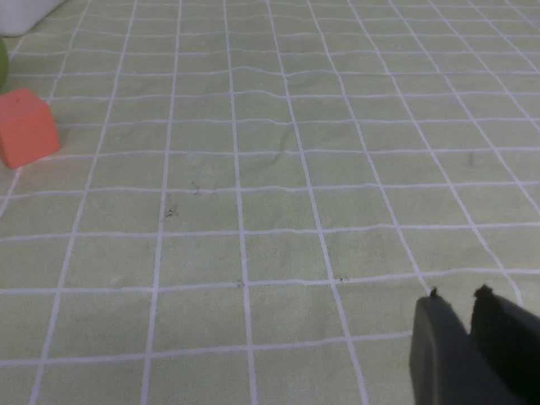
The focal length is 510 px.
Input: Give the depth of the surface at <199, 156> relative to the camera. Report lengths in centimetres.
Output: 38 cm or so.
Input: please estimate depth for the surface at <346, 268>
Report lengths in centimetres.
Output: The depth is 30 cm.
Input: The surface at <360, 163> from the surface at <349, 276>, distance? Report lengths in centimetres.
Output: Straight line: 11 cm.
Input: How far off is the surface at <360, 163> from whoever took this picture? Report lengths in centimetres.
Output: It's roughly 38 cm from the lens.
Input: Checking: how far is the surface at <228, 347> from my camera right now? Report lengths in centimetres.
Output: 25 cm.
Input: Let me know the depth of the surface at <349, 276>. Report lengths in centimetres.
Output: Its depth is about 29 cm.
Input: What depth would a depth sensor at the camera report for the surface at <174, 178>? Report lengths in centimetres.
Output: That's 35 cm.
